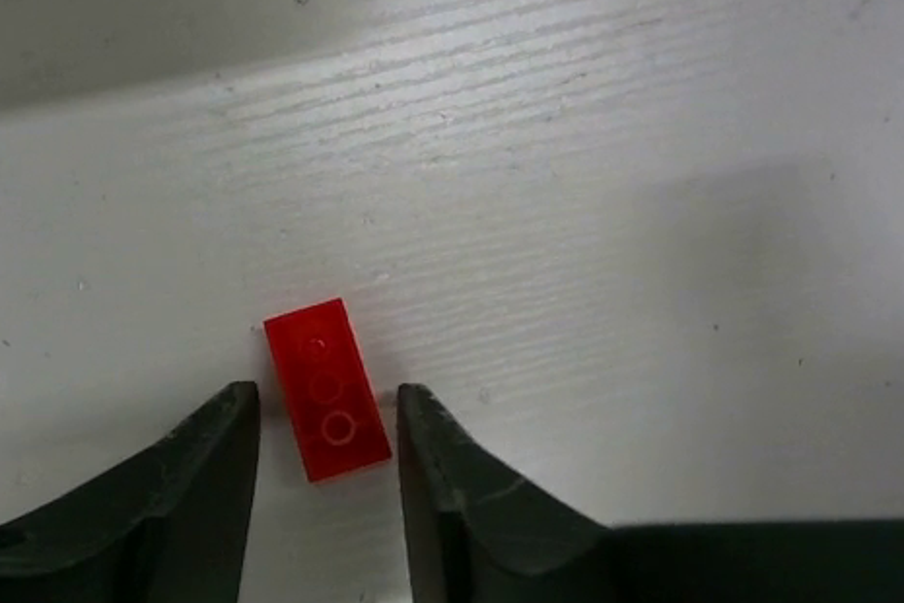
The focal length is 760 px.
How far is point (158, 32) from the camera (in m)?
0.15
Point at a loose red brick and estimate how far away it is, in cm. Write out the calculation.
Location: (325, 390)
Edge pixels: (300, 310), (352, 471)
Span in pixels = √((352 − 300)² + (471 − 310)²) = 169 px
Actual span ≈ 3.4 cm
Distance from the camera = focal length × actual span ÷ span in pixels = 760 × 3.4 ÷ 169 = 15.3 cm
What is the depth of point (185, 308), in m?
0.15
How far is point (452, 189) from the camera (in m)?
0.16
